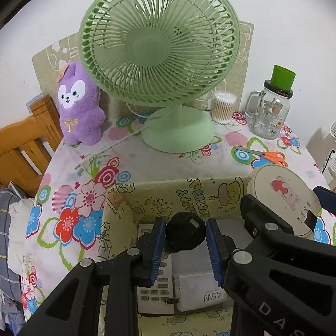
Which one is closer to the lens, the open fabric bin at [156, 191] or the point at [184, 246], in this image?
the point at [184, 246]
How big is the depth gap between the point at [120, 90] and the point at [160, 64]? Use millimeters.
47 millimetres
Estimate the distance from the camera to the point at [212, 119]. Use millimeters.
393 millimetres
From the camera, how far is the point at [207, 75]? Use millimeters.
177 millimetres
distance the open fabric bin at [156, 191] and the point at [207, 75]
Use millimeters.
159 millimetres
